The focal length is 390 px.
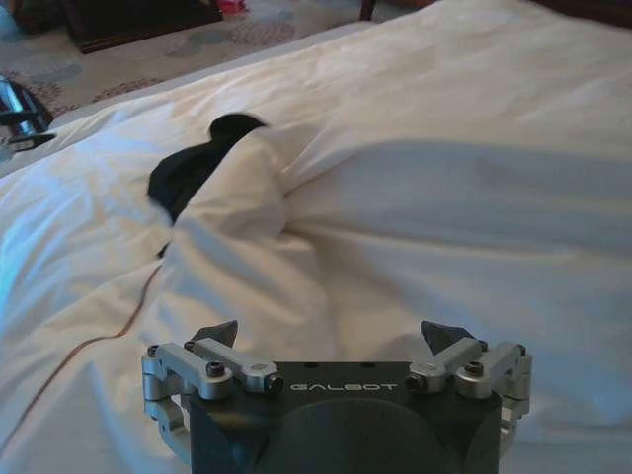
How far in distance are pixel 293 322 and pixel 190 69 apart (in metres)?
2.634

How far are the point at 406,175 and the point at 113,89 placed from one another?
252.9 cm

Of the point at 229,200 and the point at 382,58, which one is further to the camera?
the point at 382,58

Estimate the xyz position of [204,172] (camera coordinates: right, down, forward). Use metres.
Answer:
(-0.180, -0.114, 0.651)

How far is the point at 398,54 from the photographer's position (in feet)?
3.445

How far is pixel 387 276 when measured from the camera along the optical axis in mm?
361

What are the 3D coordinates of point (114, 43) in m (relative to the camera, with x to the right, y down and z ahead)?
(-1.465, -1.453, 2.837)

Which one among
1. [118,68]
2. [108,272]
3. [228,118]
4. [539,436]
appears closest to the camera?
[539,436]

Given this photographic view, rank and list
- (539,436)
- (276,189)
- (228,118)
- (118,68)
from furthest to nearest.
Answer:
1. (118,68)
2. (228,118)
3. (276,189)
4. (539,436)

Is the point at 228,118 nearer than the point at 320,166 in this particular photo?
No

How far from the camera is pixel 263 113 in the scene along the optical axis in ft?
2.793

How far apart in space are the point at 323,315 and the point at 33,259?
515mm

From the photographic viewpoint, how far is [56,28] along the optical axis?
10.162 ft

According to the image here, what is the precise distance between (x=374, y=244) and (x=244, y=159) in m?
0.155

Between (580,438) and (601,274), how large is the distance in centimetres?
13.2

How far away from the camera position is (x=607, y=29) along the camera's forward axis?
3.726ft

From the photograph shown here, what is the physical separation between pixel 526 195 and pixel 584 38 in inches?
43.33

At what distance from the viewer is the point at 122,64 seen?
2.615 m

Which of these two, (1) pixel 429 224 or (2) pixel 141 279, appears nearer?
(1) pixel 429 224

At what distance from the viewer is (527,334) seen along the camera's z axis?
0.303 meters

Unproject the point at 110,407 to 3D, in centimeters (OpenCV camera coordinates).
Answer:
(-13.8, 11.5, 26.2)

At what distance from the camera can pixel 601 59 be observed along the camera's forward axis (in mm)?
1004

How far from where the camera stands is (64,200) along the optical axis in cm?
68.0
